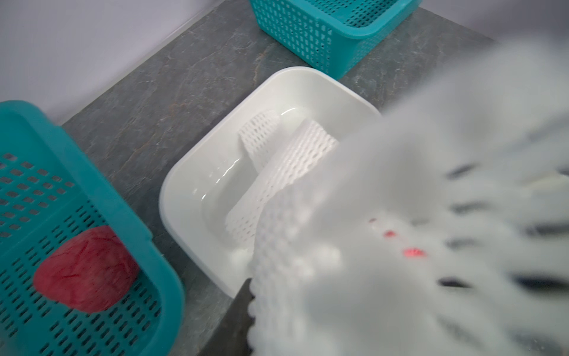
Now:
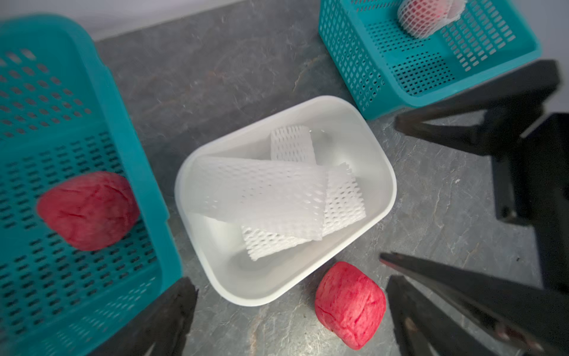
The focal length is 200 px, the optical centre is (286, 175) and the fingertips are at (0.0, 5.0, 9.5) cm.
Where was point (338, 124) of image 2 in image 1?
[305, 93]
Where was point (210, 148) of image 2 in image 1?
[181, 165]
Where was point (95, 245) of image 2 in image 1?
[102, 301]
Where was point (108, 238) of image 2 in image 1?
[112, 290]
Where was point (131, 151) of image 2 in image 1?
[98, 189]
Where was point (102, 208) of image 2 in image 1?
[95, 260]
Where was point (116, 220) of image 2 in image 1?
[114, 268]
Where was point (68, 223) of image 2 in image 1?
[64, 286]
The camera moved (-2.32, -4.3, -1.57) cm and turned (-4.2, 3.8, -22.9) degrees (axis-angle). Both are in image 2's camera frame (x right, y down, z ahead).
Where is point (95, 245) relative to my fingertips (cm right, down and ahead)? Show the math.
Match in image 1: (102, 301)
Lens distortion: small
With the camera's turn undone = (102, 301) rotated by (4.2, -3.8, 22.9) degrees = (48, 204)
Parallax in x = 48 - 95 = -47 px
Pixels from centre = 48 - 286 = -238 px
Depth = (focal length * move right - pixels from centre * move ahead) / parallax = (200 * (-2.32) - (-238) * (-1.57)) / (-47) = (-464 - 373.66) / (-47) = -837.66 / (-47) = 17.8 cm
Right of the camera: about -17.1 cm
Down from the camera: about 5.9 cm
From the fingertips = (right, down, depth) - fingertips = (-17.1, 5.9, 17.8) - (0.0, 5.0, 9.5) = (-17.1, 0.9, 8.3) cm
Would the fingertips close on that exact spot? no
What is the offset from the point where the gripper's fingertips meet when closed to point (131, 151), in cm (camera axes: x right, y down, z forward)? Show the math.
Match in image 1: (98, 189)
Lens distortion: small
With the camera's turn undone = (98, 189) rotated by (4.2, -3.8, 22.9) degrees = (82, 92)
Parallax in y = 92 - 151 = -59 px
Pixels from centre = 92 - 175 = -83 px
Depth = (focal length * move down - pixels from centre * move ahead) / parallax = (200 * (-4.3) - (-83) * (-1.57)) / (-59) = (-860 - 130.31) / (-59) = -990.31 / (-59) = 16.8 cm
Right of the camera = (x - centre x) * depth / focal length = (131 - 286) * 16.8 / 200 = -13.0 cm
Down from the camera = (y - centre y) * depth / focal length = (151 - 175) * 16.8 / 200 = -2.0 cm
From the fingertips = (right, down, depth) - fingertips = (-13.0, -2.0, 16.8) - (0.0, 5.0, 9.5) = (-13.0, -7.0, 7.3) cm
Would the fingertips close on that exact spot? no
